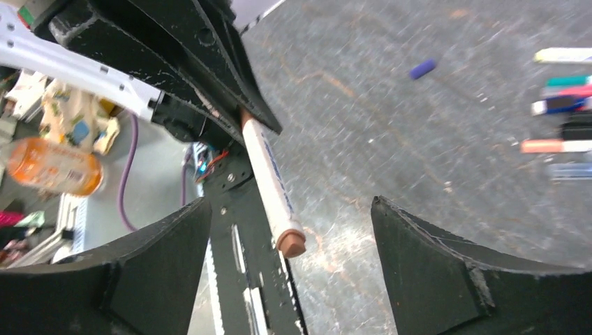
Estimate how far point column 246, row 274 lies from point column 183, row 54 in the physical scene.
a) 16.8 centimeters b) 32.9 centimeters
b

Range to point column 162, row 62?
a) 29.1 centimeters b) 7.4 centimeters c) 14.7 centimeters
c

How much distance separates the camera from point column 246, row 274?
a) 41.1 centimeters b) 9.7 centimeters c) 20.0 centimeters
a

Give the depth of point column 19, row 26 relative to the camera.
a) 32.3 centimeters b) 18.1 centimeters c) 10.2 centimeters d) 57.6 centimeters
a

How much distance separates the camera from point column 174, row 181?
a) 56.2 centimeters b) 104.3 centimeters c) 30.3 centimeters d) 193.5 centimeters
a

In the actual world, point column 304, row 21 is how far from point column 169, row 222?
a) 36.0 centimeters b) 105.7 centimeters c) 51.6 centimeters d) 73.8 centimeters
c

